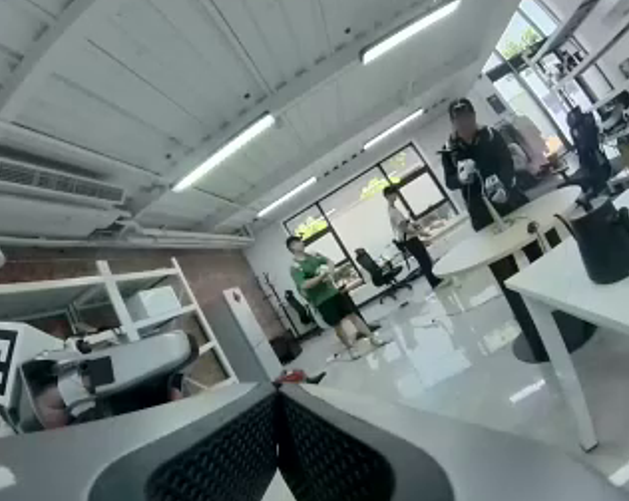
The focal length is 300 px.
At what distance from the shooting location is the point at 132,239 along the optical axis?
116.50 inches

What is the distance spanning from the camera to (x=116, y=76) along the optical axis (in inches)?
60.23

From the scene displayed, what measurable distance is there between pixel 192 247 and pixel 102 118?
2.746 meters

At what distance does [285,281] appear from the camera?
6.079m

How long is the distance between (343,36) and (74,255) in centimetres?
335.3

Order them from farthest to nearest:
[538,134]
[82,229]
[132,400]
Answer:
[538,134], [82,229], [132,400]

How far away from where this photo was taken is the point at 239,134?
8.079ft

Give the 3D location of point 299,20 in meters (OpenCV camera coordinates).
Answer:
(-0.080, -1.812, 1.999)

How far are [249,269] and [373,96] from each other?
405.4cm

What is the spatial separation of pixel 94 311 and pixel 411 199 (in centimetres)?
546.4

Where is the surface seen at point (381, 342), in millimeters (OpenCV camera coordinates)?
(822, 1131, 3611)

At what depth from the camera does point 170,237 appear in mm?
3513

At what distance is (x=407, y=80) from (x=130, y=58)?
380.7cm

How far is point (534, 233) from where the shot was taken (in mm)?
1216

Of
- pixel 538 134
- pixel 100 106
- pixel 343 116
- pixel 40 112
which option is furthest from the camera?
pixel 538 134

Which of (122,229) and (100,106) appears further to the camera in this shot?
(122,229)

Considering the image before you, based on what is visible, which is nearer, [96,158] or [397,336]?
[96,158]

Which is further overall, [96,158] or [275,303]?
[275,303]

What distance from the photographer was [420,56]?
351.9 centimetres

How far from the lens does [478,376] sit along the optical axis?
179.0cm

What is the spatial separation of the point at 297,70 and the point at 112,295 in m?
2.544

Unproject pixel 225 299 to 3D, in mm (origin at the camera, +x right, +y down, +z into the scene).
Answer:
(-1105, 625, 3655)

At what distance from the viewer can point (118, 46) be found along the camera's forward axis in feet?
4.432
